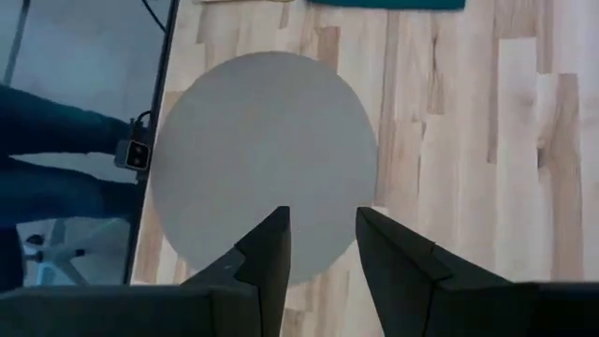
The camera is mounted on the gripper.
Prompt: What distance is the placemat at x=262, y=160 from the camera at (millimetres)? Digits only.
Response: 475

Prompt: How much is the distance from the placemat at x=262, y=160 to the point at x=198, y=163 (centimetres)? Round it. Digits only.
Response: 11

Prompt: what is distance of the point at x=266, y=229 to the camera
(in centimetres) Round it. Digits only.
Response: 8

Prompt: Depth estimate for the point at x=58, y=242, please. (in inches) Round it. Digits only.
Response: 59

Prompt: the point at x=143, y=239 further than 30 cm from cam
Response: yes

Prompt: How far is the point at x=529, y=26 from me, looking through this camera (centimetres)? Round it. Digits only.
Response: 40

